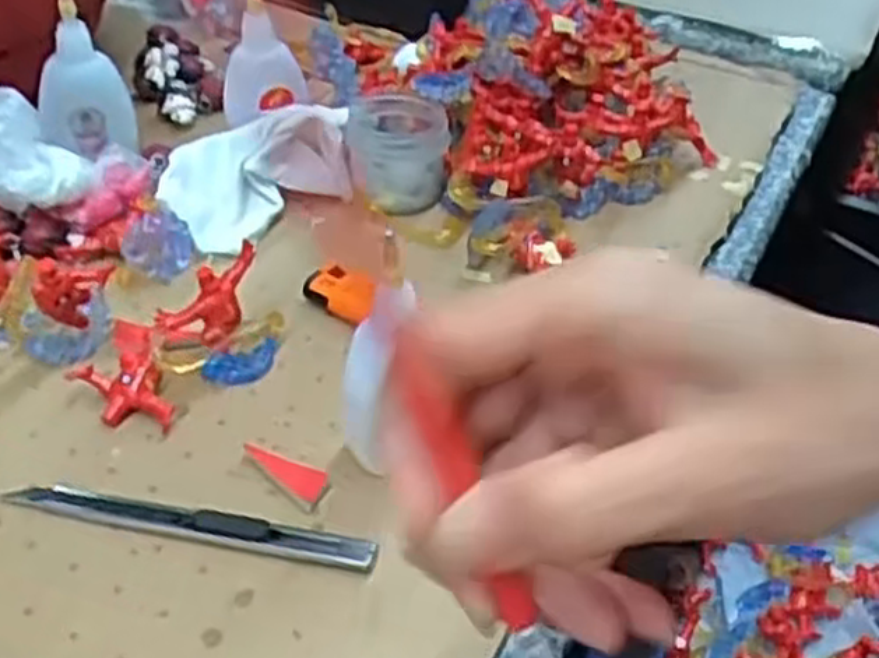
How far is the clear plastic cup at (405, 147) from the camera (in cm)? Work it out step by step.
Opposite edges: (398, 93), (398, 215)
Real size ≈ 6.5 cm
Size in pixels = 215 - 93 = 122 px
Focal length ≈ 1030 px
Distance from the camera = focal length * real size / size in pixels = 1030 * 6.5 / 122 = 54.9 cm
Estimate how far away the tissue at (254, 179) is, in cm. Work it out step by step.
Opposite edges: (156, 194), (348, 116)
Real size ≈ 10.7 cm
Size in pixels = sqrt((348 - 156)^2 + (194 - 116)^2) = 207 px
Distance from the camera = focal length * real size / size in pixels = 1030 * 10.7 / 207 = 53.2 cm
